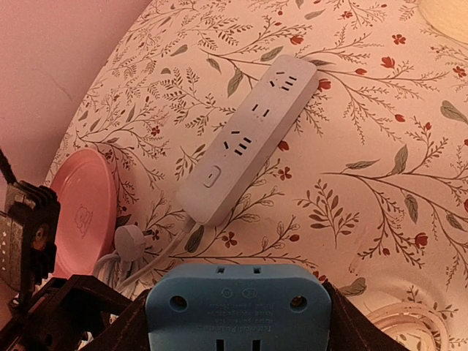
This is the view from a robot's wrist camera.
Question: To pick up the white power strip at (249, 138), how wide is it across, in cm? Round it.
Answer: 5

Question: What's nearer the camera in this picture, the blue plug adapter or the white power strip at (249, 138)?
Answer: blue plug adapter

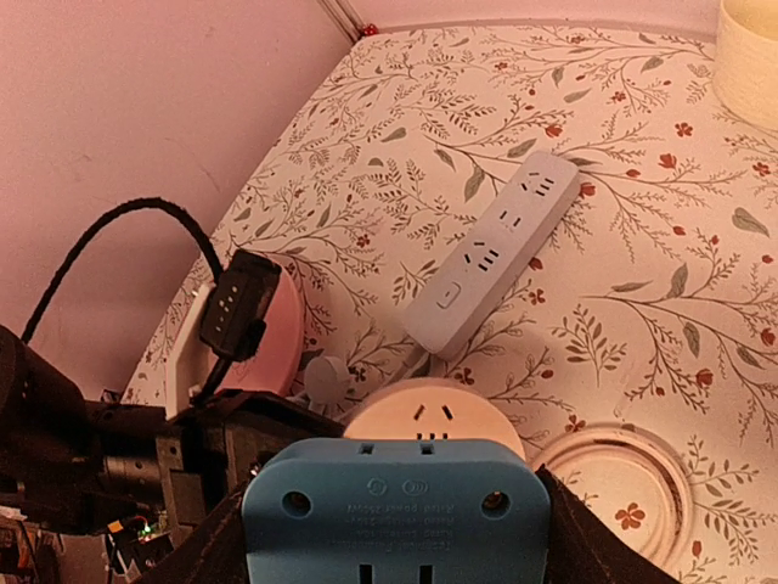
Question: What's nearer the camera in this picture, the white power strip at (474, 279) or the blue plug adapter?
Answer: blue plug adapter

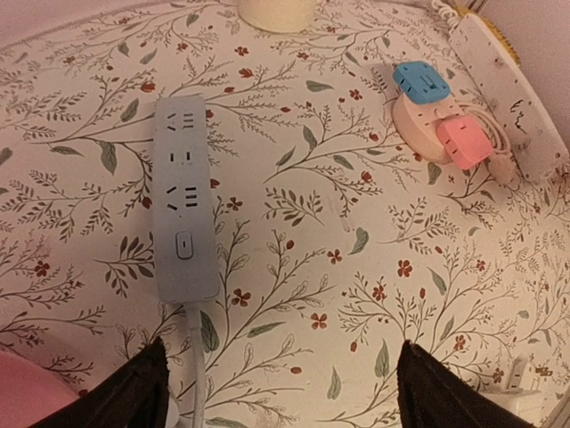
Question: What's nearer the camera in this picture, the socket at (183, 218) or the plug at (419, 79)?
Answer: socket

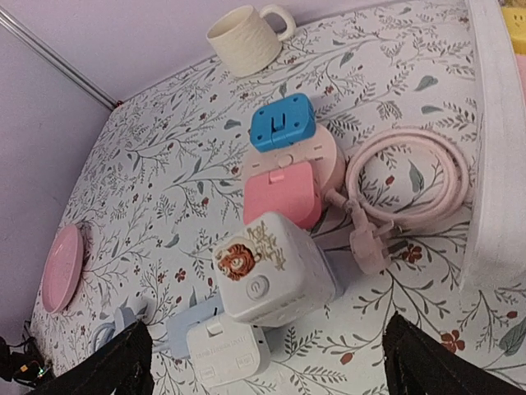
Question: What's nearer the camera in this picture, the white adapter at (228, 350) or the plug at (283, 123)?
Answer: white adapter

